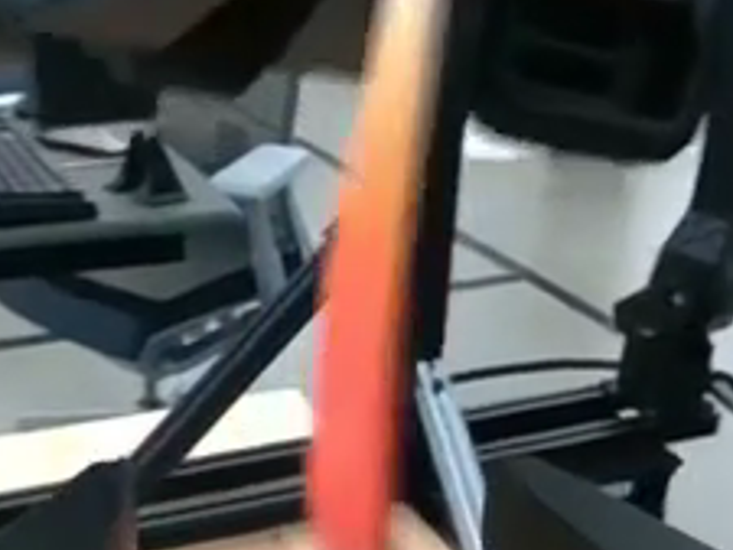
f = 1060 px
> What depth would a depth sensor at the camera report for the point at (516, 307)? Answer in metres. Use a full sentence.
The depth at the point at (516, 307) is 3.31m.
> What depth would a depth sensor at the camera report for the point at (532, 261)? Answer in metres. Use a full sentence.
The depth at the point at (532, 261) is 3.65m.
> What depth would a depth sensor at the camera report for the point at (649, 476)? Answer in metres. Use a full sentence.
The depth at the point at (649, 476) is 0.85m.
> What depth would a depth sensor at the camera report for the point at (558, 261)? Answer in metres. Use a full sentence.
The depth at the point at (558, 261) is 3.66m.
> What depth would a depth sensor at the camera report for the point at (718, 144)? Answer in metres. Use a full sentence.
The depth at the point at (718, 144) is 0.76m.
> What depth would a depth sensor at the camera report for the point at (662, 382)? Answer in metres. Use a full sentence.
The depth at the point at (662, 382) is 0.84m.
